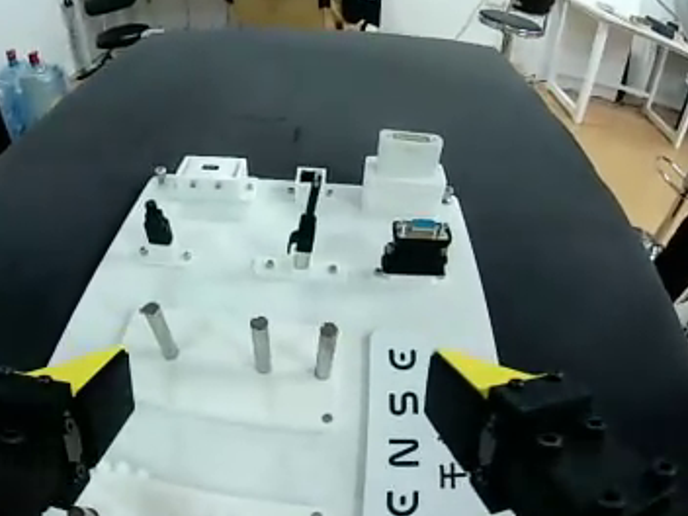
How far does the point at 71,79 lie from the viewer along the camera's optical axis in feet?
6.519

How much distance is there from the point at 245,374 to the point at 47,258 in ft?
0.596

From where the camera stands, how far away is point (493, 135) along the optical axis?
42.4 cm

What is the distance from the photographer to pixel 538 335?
0.791ft

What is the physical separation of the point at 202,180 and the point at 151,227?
0.228ft

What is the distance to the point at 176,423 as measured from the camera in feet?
0.589

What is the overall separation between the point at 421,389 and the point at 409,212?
143 millimetres

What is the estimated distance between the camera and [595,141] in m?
2.044

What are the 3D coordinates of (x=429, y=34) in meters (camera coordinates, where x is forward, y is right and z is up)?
(2.573, 0.657, 1.547)

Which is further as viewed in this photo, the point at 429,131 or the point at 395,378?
the point at 429,131

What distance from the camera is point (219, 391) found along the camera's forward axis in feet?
0.632

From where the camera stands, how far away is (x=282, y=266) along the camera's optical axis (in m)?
0.263

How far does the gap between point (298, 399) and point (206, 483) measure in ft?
0.201

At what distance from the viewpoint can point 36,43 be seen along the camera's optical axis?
160.5cm

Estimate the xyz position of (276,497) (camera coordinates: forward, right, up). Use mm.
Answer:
(162, -25, -109)

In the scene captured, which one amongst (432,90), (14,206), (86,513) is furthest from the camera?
(432,90)

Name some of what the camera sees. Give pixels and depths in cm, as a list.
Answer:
- white board (217, 264): 25.9 cm

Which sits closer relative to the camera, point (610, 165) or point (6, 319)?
point (6, 319)
